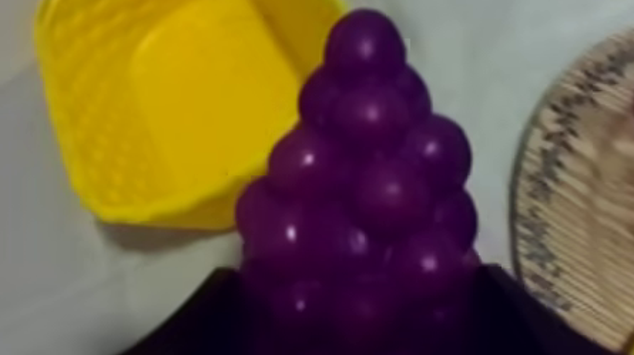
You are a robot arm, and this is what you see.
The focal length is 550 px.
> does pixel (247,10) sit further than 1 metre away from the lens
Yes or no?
no
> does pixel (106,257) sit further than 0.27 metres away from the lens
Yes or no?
yes
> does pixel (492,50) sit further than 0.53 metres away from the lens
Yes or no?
no
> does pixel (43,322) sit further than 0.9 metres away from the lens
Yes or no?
no
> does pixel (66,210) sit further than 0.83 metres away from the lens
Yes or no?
no
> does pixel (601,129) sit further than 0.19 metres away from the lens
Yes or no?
yes
